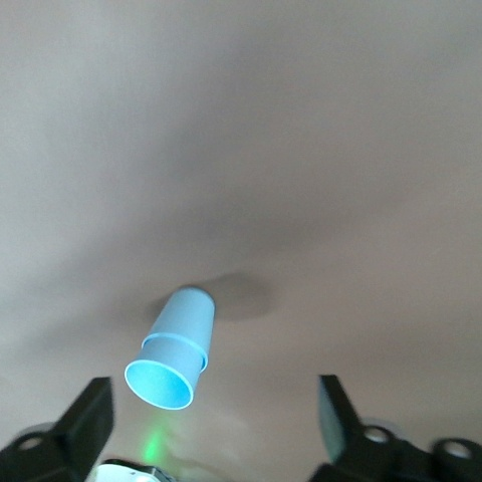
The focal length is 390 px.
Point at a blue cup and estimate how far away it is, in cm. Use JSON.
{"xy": [173, 346], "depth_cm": 39.6}
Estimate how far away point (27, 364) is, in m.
0.693
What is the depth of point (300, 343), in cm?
51.7
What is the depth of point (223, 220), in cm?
41.3
